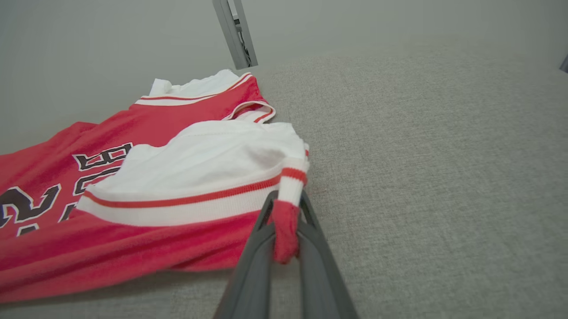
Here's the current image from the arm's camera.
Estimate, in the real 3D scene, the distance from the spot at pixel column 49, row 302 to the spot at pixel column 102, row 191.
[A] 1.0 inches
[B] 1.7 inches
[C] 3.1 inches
C
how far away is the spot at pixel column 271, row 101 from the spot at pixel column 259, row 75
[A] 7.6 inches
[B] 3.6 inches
B
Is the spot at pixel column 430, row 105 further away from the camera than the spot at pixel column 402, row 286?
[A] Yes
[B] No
A
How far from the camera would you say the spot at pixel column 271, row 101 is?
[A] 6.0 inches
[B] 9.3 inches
B
